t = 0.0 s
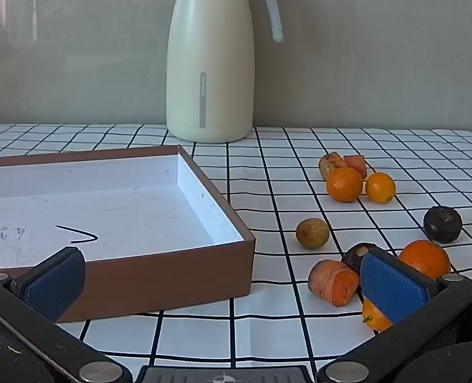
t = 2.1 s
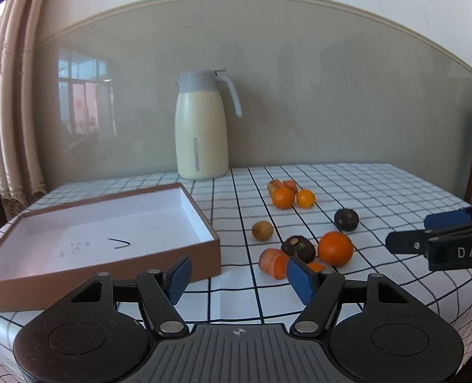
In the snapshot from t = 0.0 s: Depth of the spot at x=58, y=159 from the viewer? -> 41.8 centimeters from the camera.
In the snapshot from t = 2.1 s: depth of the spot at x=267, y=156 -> Looks like 68.1 centimeters.
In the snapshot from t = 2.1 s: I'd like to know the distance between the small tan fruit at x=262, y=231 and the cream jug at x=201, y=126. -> That's roughly 32.8 centimeters.
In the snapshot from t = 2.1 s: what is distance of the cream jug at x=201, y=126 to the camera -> 52.4 centimeters.
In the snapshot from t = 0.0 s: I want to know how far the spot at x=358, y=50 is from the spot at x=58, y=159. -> Around 53.1 centimeters, point to point.
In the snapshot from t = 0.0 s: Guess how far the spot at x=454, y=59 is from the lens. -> Roughly 69.3 centimeters.
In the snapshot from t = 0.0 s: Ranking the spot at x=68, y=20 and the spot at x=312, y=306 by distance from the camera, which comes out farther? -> The spot at x=68, y=20 sits farther back.
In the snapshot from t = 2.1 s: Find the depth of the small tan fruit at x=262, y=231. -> The camera is 29.7 centimeters from the small tan fruit at x=262, y=231.
